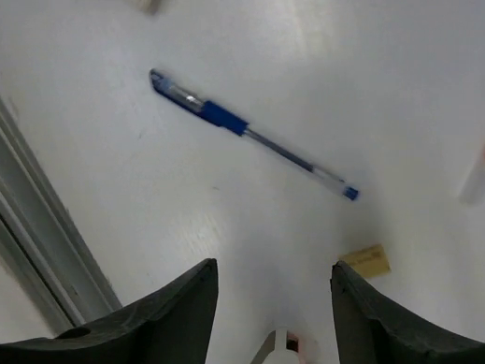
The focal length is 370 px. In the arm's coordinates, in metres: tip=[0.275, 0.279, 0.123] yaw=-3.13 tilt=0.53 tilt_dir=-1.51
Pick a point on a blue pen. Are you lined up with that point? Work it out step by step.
Blue pen: at (209, 111)
Spot straight below the gripper: (285, 196)
Error right in the image ≈ -0.046 m
Error up in the image ≈ 0.056 m
Image right, in the arm's axes = (cos(yaw), sin(yaw)) = (cos(-3.13), sin(-3.13)) = (-1.000, -0.012)
Image up, in the arm's axes = (-sin(yaw), cos(yaw)) = (0.012, -1.000)
Move = error right · image right + error up · image up = -0.046 · (-1.000, -0.012) + 0.056 · (0.012, -1.000) = (0.047, -0.055) m
New position = tip + move = (0.275, 0.279) + (0.047, -0.055) = (0.322, 0.224) m
Distance to move = √(0.047² + (-0.055)²) = 0.072 m
Lined up (within 0.02 m)? 0.072 ≥ 0.02, so no
